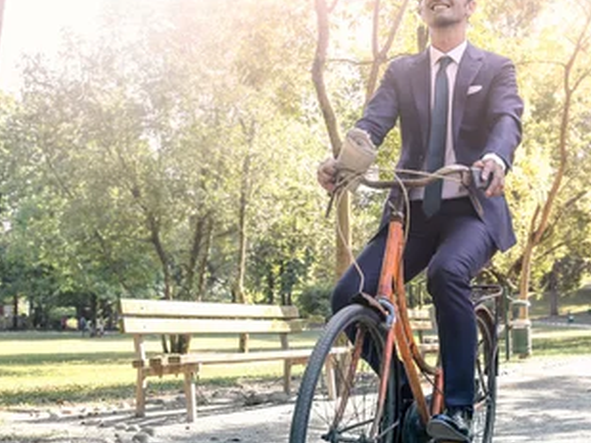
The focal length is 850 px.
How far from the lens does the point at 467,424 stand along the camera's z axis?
146 inches

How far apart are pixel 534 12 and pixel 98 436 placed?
38.8 feet

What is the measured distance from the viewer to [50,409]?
959cm

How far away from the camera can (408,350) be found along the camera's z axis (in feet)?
12.0

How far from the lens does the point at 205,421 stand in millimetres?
8106

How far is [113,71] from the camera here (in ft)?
72.9

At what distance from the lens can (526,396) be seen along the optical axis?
9747 mm

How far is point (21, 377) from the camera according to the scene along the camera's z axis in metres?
15.5

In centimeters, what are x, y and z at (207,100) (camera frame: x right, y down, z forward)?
(-214, -301, 2151)

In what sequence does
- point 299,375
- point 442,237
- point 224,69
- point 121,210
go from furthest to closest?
point 121,210, point 224,69, point 299,375, point 442,237

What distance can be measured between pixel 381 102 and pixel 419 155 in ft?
1.07

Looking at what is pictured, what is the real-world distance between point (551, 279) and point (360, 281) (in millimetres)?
52559

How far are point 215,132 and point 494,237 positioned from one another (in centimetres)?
1773

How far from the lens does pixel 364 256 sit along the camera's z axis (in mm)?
3704

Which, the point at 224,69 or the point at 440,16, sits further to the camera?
the point at 224,69

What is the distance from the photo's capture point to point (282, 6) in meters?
14.8

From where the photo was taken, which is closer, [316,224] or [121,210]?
[121,210]

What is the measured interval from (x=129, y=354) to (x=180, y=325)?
768 inches

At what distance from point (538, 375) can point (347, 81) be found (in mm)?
9533

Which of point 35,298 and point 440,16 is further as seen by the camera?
point 35,298

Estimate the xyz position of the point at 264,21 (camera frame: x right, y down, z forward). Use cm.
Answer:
(-51, -343, 1475)

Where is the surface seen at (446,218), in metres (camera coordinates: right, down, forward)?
(0.70, -0.01, 3.90)

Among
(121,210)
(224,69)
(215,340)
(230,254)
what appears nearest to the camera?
(224,69)
